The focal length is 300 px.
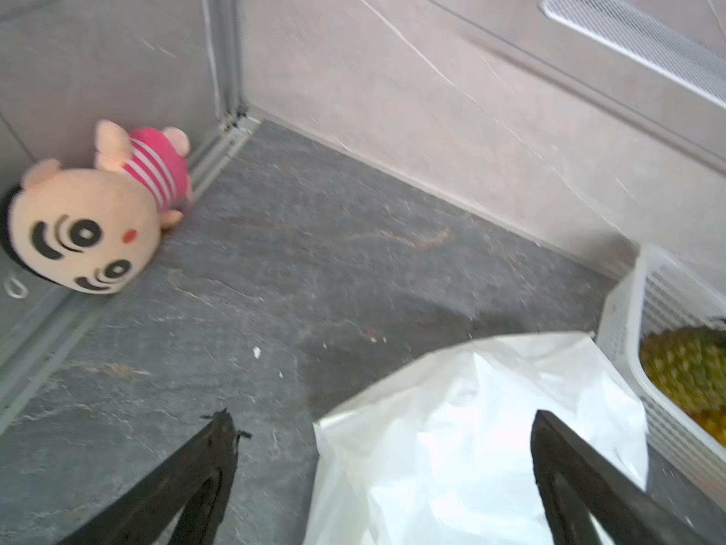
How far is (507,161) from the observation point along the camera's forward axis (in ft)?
1.517

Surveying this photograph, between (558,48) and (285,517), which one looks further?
(558,48)

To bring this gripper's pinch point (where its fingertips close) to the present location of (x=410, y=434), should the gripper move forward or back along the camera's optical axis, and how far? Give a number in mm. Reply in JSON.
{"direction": "forward", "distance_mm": 142}

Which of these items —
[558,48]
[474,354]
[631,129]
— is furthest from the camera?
[631,129]

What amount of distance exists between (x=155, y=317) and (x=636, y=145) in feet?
2.059

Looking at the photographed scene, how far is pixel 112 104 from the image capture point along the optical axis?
12.94 inches

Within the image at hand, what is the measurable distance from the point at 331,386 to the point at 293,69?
0.423m

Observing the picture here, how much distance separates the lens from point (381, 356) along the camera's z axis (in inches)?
14.37

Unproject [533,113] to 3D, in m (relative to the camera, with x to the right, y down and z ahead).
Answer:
(0.238, -0.207, 0.398)

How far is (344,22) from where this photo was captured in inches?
15.28

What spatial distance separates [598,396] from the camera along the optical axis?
28.7 centimetres

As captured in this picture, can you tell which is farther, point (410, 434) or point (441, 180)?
point (441, 180)

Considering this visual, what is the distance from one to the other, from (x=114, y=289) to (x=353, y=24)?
400 mm

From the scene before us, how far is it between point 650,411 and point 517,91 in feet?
1.357

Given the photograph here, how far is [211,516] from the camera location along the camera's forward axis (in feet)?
0.286

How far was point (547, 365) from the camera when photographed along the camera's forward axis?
0.297 meters

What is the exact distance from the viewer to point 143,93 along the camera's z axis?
1.175 feet

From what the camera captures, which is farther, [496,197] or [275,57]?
[496,197]

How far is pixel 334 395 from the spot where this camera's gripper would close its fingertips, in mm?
252

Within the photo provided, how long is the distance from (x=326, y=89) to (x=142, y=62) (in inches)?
8.89

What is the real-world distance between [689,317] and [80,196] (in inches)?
31.33

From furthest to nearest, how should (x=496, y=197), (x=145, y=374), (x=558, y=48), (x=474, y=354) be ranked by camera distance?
(x=496, y=197), (x=558, y=48), (x=145, y=374), (x=474, y=354)

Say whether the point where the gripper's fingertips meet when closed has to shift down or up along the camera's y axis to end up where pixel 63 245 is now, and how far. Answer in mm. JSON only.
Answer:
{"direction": "up", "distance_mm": 68}

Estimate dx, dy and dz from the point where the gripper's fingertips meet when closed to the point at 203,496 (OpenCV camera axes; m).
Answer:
(-0.049, 0.008, -0.012)

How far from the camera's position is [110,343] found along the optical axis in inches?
12.26

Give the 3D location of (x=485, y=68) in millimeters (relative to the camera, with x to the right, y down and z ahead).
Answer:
(161, -249, 377)

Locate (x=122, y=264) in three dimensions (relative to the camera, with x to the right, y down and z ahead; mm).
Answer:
(-230, -8, 311)
